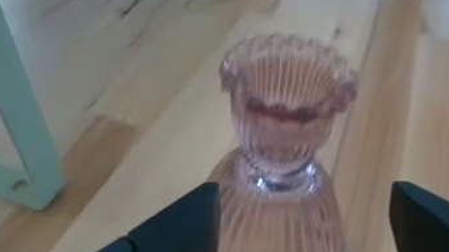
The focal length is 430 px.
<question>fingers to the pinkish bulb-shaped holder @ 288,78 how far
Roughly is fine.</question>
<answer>That's about 4 cm.</answer>
